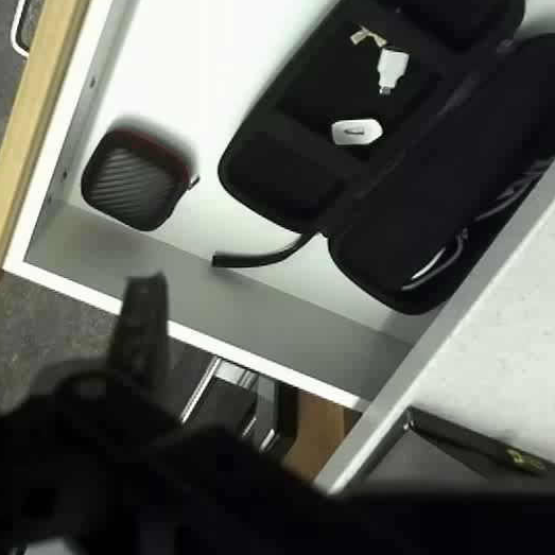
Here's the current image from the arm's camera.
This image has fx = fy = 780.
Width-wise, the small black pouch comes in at 7.5cm.
